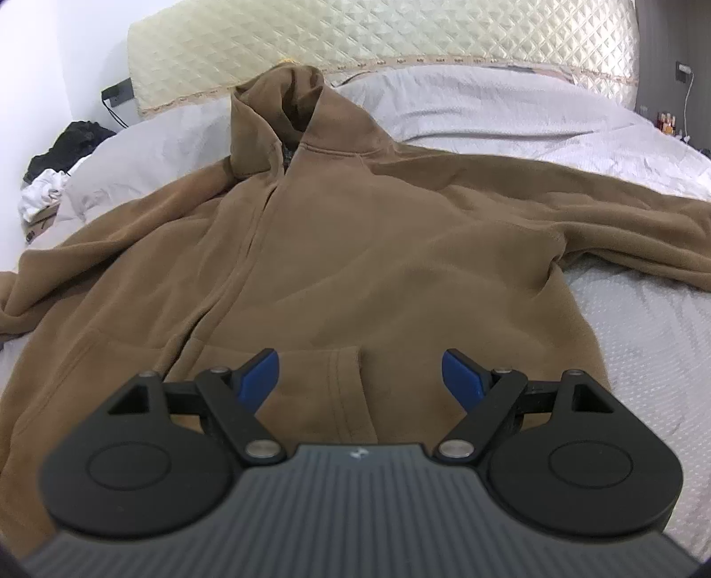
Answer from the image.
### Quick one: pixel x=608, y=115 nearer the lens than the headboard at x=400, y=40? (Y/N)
Y.

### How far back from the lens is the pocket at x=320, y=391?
That's 190mm.

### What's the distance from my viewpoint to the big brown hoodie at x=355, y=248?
Its depth is about 303mm.

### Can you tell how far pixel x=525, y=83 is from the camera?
Roughly 613mm.

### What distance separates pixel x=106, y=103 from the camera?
That's 885mm.

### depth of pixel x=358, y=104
The depth is 624mm.

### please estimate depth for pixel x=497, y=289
The depth is 237mm.

